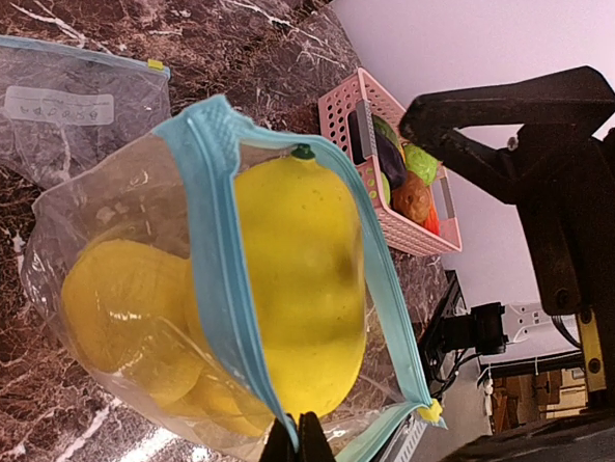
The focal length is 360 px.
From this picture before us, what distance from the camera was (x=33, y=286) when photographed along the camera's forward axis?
170 millimetres

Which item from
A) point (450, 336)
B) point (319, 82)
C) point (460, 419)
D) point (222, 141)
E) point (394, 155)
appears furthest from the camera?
point (460, 419)

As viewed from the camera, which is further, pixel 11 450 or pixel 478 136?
pixel 478 136

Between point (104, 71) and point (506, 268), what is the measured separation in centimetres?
81.3

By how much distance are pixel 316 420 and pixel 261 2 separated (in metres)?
0.550

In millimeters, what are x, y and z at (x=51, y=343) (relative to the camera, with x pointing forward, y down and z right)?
(171, 68, -156)

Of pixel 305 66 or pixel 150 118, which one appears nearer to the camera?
pixel 150 118

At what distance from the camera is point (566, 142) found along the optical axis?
0.100 meters

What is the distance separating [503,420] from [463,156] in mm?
3660

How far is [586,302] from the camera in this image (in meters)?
0.103

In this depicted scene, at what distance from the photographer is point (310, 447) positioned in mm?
70

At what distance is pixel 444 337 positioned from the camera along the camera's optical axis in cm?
59.6

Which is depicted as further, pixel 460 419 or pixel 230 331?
pixel 460 419

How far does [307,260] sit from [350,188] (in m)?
0.042

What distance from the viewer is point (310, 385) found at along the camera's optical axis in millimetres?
106

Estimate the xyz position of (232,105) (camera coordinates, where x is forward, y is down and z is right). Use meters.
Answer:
(0.351, -0.132, -0.077)

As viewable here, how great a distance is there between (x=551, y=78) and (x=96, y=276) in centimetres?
17.5

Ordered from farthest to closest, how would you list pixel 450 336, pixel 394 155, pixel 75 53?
pixel 450 336, pixel 394 155, pixel 75 53

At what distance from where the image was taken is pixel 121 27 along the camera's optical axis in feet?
0.858

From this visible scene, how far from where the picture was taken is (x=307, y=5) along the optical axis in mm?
578

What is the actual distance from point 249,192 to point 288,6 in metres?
0.566

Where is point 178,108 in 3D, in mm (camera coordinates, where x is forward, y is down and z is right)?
(296, -112, -116)

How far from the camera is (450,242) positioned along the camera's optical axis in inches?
23.31
